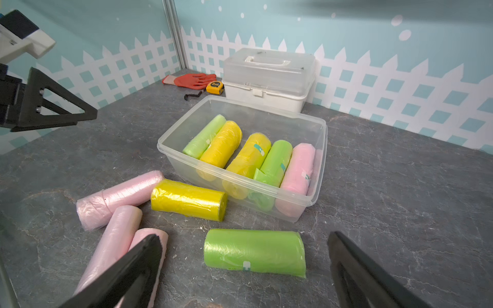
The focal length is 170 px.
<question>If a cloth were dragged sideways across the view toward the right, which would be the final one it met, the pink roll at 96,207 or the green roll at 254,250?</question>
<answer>the green roll</answer>
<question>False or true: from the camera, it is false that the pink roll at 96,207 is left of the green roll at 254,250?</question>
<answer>false</answer>
